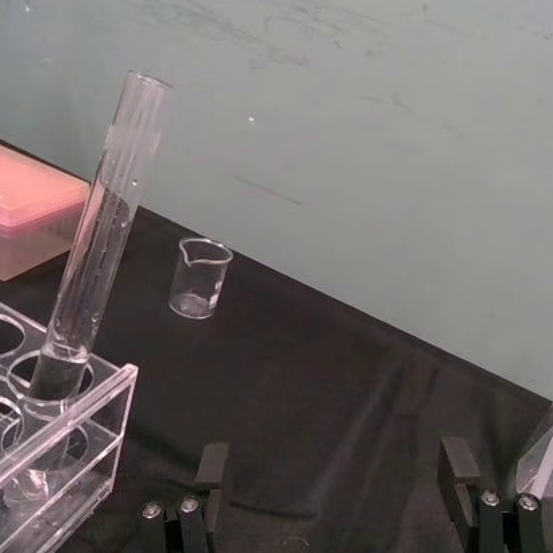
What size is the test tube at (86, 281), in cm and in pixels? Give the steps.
True span ≈ 13.0 cm
Edges: (48, 400), (153, 77)
Apparent span = √((153 - 48)² + (400 - 77)²) = 340 px
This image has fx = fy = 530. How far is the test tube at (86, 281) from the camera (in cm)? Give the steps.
Distance = focal length · true span / apparent span = 530 · 13.0 / 340 = 20.3 cm
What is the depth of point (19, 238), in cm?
34.9
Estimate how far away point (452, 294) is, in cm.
74.2
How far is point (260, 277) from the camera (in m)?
0.482
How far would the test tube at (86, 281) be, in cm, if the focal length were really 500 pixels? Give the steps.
Distance = focal length · true span / apparent span = 500 · 13.0 / 340 = 19.1 cm
